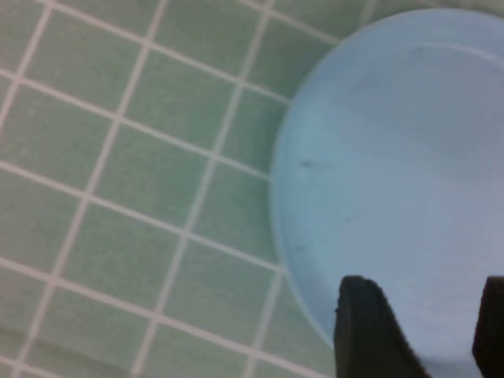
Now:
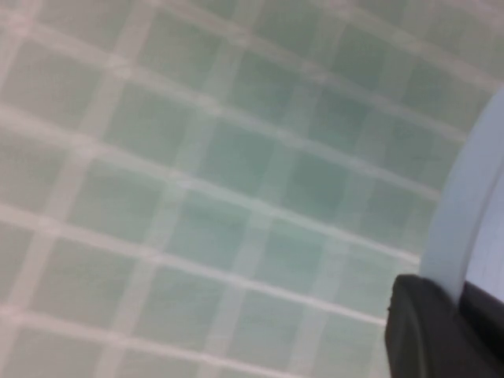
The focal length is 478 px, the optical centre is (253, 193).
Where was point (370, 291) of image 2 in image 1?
[445, 158]
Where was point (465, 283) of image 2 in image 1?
on the gripper
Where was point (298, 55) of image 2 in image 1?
out of view
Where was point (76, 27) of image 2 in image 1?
out of view
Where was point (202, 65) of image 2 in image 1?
out of view
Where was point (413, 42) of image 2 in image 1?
out of view
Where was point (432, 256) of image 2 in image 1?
moved
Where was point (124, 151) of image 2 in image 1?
out of view
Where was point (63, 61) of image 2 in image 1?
out of view
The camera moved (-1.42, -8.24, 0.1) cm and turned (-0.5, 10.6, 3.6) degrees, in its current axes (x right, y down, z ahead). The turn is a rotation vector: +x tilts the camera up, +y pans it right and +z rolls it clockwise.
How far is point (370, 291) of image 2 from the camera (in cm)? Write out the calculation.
In image 1: (445, 158)
Lens distortion: small
With the camera's turn undone = (445, 158) rotated by (0.5, -10.6, -3.6) degrees = (346, 147)
Parallax in y = 147 - 291 = -144 px
Pixels from centre = 147 - 193 = -46 px
Depth = (focal length · move down - pixels from centre · move ahead) / parallax = (478 · (-8.24) - (-46) · 0.1) / (-144) = (-3938.72 - (-4.6)) / (-144) = -3934.12 / (-144) = 27.3 cm
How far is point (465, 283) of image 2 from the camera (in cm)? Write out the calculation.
In image 1: it moves with the camera, so can't triangulate
Depth ≈ 10.7 cm
